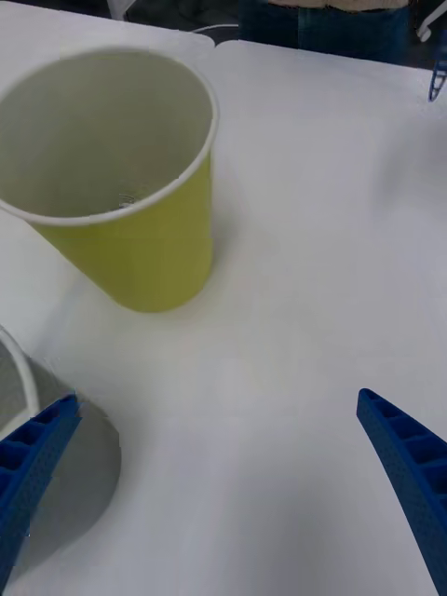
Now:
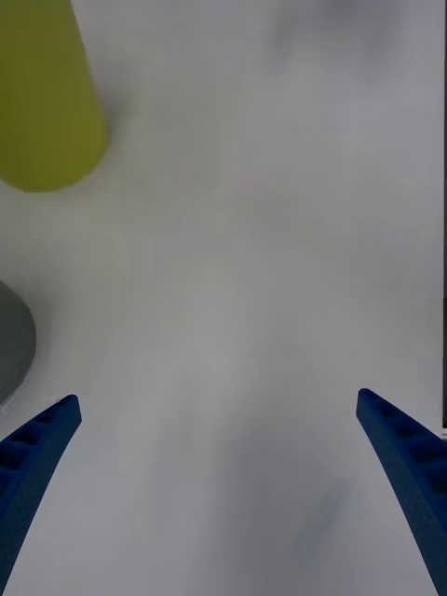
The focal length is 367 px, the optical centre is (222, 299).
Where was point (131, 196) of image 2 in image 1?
[229, 333]
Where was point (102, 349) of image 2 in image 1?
[185, 500]
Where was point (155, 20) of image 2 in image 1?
[267, 153]
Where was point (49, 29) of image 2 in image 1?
[195, 215]
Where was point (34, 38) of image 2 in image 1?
[182, 225]
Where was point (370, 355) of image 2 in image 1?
out of view
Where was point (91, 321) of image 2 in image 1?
[177, 466]
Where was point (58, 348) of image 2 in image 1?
[141, 489]
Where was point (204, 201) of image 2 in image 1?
[301, 350]
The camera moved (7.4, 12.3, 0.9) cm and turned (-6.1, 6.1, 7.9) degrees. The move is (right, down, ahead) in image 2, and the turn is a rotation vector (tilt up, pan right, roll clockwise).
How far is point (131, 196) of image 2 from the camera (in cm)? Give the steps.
Same point in image 1: (229, 333)
Lens distortion: small
Without the rotation = (229, 333) rotated by (6.1, -6.1, -7.9) degrees = (192, 295)
Disparity in y = 295 - 196 = 99 px
Pixels from centre = 295 - 299 = -4 px
Depth = (focal length * move down - pixels from centre * move ahead) / disparity = (367 * 12.3 - (-4) * 0.9) / 99 = (4514.1 - (-3.6)) / 99 = 4517.7 / 99 = 45.6 cm
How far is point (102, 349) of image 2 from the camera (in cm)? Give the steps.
Same point in image 1: (185, 500)
Lens distortion: small
Without the rotation = (185, 500) rotated by (6.1, -6.1, -7.9) degrees = (172, 460)
Disparity in y = 460 - 349 = 111 px
Pixels from centre = 460 - 299 = 161 px
Depth = (focal length * move down - pixels from centre * move ahead) / disparity = (367 * 12.3 - 161 * 0.9) / 111 = (4514.1 - 144.9) / 111 = 4369.2 / 111 = 39.4 cm
